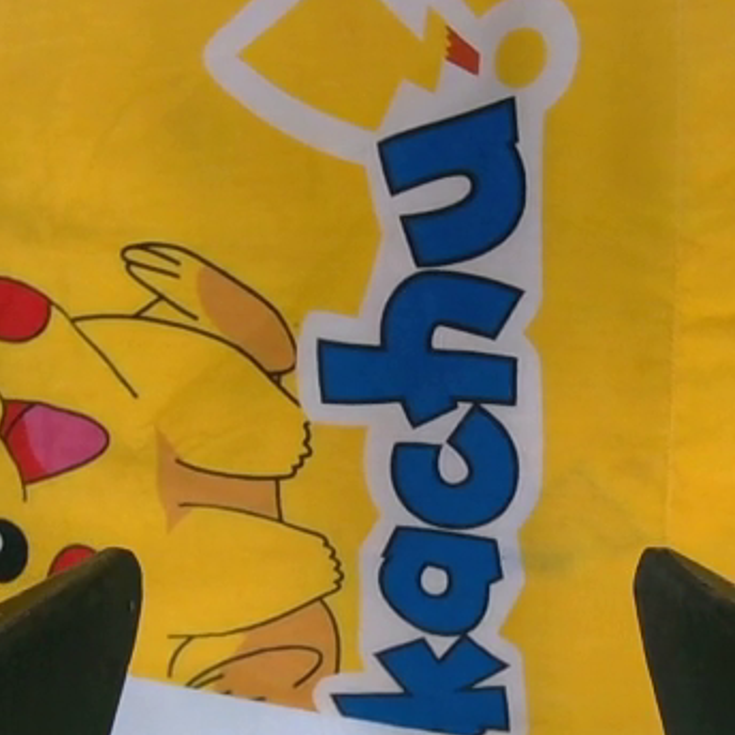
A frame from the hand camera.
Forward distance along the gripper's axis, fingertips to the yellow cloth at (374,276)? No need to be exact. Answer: 14 cm.
